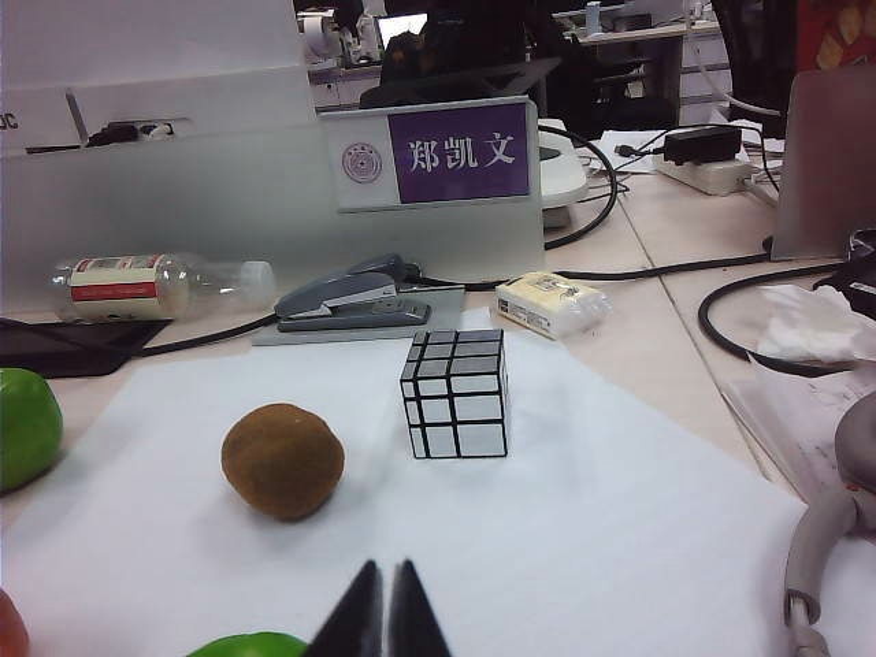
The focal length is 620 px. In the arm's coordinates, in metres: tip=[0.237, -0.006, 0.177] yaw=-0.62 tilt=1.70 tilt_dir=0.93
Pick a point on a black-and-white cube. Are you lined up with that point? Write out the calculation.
Black-and-white cube: at (455, 392)
Spot straight below the gripper: below the image
Error right in the image ≈ -0.004 m
Error up in the image ≈ 0.237 m
Image right, in the arm's axes = (cos(yaw), sin(yaw)) = (cos(-0.62), sin(-0.62)) = (0.814, -0.581)
Image up, in the arm's axes = (-sin(yaw), cos(yaw)) = (0.581, 0.814)
Move = error right × image right + error up × image up = -0.004 × (0.814, -0.581) + 0.237 × (0.581, 0.814) = (0.134, 0.195) m
Target = tip + move = (0.237, -0.006) + (0.134, 0.195) = (0.371, 0.189) m
Distance to move = √(0.134² + 0.195²) = 0.237 m
Lined up (within 0.02 m)? 0.237 ≥ 0.02, so no
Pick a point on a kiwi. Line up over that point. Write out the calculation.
Kiwi: at (284, 461)
Spot straight below the gripper: below the image
Error right in the image ≈ -0.095 m
Error up in the image ≈ 0.197 m
Image right, in the arm's axes = (cos(yaw), sin(yaw)) = (cos(-0.62), sin(-0.62)) = (0.814, -0.581)
Image up, in the arm's axes = (-sin(yaw), cos(yaw)) = (0.581, 0.814)
Move = error right × image right + error up × image up = -0.095 × (0.814, -0.581) + 0.197 × (0.581, 0.814) = (0.037, 0.216) m
Target = tip + move = (0.237, -0.006) + (0.037, 0.216) = (0.274, 0.210) m
Distance to move = √(0.037² + 0.216²) = 0.219 m
Lined up already (within 0.02 m)? 0.219 ≥ 0.02, so no
